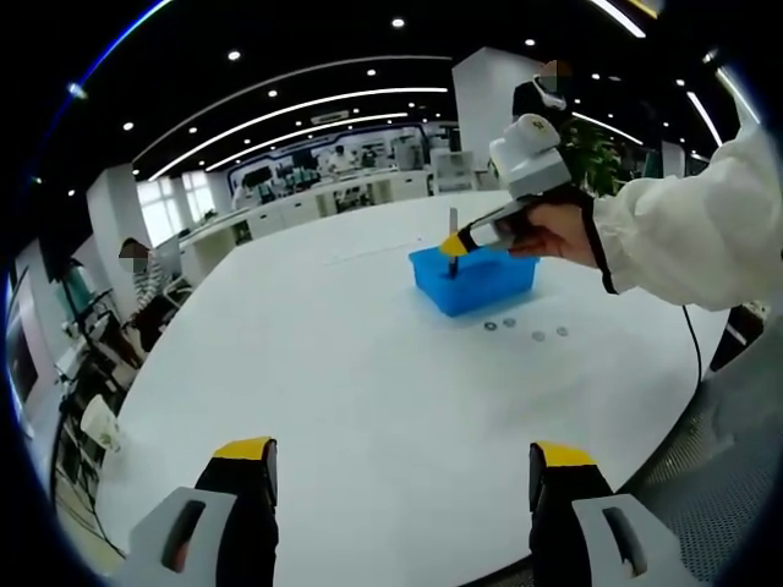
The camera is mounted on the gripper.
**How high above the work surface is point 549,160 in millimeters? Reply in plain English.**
Its height is 196 millimetres.

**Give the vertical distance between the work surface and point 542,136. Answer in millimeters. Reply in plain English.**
Its height is 219 millimetres.

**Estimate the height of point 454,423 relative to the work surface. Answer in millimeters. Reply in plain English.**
Its height is 0 millimetres.

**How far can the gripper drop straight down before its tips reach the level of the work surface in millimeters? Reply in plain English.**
The drop is 86 millimetres.

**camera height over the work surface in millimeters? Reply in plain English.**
The camera is at 200 millimetres.

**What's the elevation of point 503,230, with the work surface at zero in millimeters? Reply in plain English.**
Its height is 121 millimetres.

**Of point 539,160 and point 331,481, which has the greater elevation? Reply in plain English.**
It's point 539,160.

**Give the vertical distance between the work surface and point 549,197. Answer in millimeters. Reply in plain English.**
Its height is 161 millimetres.

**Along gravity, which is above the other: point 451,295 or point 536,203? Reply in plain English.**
Point 536,203 is higher.

